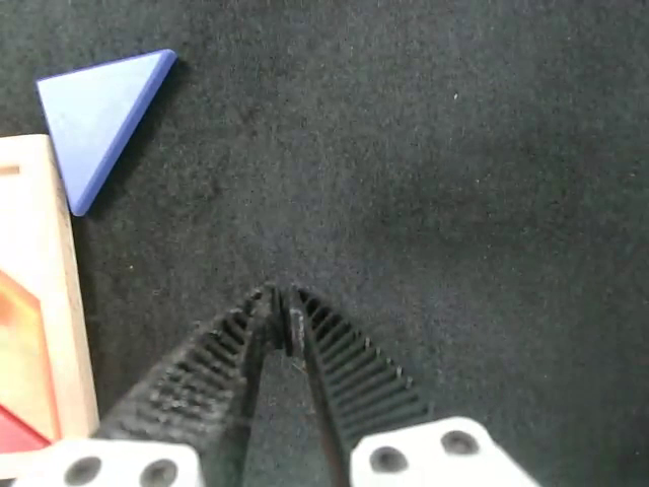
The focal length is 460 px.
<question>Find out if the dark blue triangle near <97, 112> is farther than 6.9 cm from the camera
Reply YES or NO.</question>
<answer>YES</answer>
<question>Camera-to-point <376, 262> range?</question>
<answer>16.9 cm</answer>
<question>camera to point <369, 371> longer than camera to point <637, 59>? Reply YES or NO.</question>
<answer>NO</answer>
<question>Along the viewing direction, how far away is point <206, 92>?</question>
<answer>16.7 cm</answer>
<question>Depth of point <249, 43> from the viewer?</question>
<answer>16.6 cm</answer>
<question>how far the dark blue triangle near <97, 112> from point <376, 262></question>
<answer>11.2 cm</answer>
